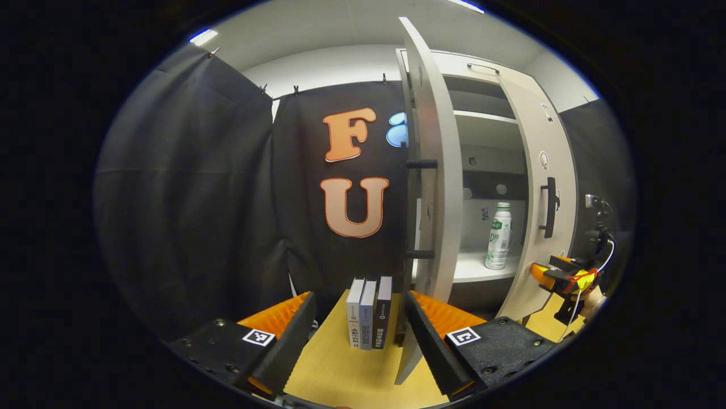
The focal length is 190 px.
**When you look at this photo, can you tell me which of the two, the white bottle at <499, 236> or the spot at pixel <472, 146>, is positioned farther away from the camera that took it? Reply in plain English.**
The spot at pixel <472, 146> is deeper.

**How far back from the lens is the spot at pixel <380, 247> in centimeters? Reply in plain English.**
About 86.4 centimetres from the camera.

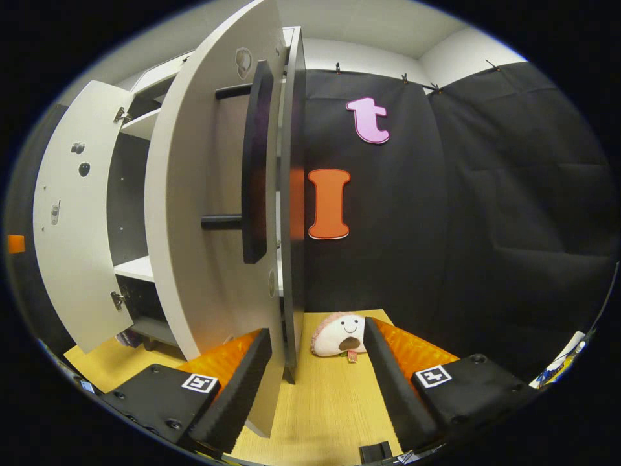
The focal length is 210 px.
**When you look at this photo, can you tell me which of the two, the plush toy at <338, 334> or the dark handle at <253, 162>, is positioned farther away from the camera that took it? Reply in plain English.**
The plush toy is deeper.

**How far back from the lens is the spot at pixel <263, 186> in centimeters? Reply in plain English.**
About 12.8 centimetres from the camera.

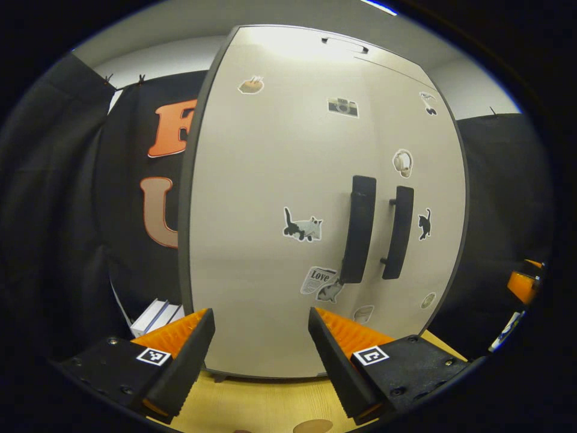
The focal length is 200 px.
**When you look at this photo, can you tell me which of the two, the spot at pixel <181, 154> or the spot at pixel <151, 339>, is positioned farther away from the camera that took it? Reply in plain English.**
The spot at pixel <181, 154> is deeper.

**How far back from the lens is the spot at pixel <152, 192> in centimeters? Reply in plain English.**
About 64.5 centimetres from the camera.

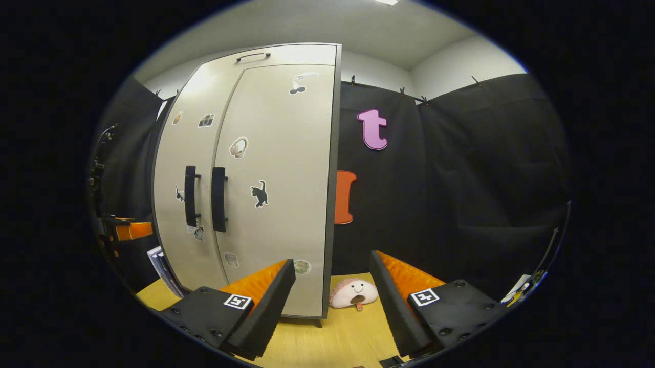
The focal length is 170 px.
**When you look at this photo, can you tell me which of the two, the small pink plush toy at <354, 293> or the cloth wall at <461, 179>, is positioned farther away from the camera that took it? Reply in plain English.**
The cloth wall is deeper.

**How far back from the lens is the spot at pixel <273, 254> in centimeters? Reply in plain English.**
About 32.1 centimetres from the camera.

